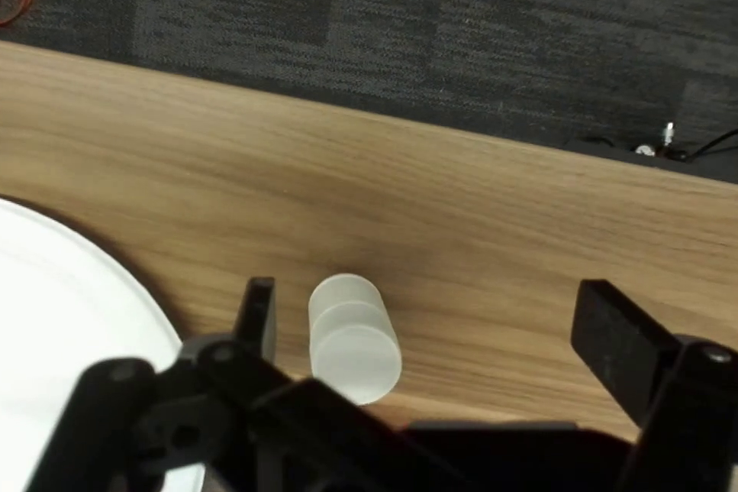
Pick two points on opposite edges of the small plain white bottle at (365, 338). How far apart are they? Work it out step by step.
Physical size ~ 3.1 cm
Endpoints: (309, 340), (397, 338)
Size in the image = sqrt((397 - 309)**2 + (340 - 338)**2) = 88 px
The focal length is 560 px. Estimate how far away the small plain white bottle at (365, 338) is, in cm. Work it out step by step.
Depth = focal length * physical size / size in the image = 560 * 3.1 / 88 = 19.7 cm
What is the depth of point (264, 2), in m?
1.23
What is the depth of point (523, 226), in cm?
24.4
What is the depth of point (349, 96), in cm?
127.1
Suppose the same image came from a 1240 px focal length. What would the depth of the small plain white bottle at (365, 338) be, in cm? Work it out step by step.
Depth = focal length * physical size / size in the image = 1240 * 3.1 / 88 = 43.7 cm
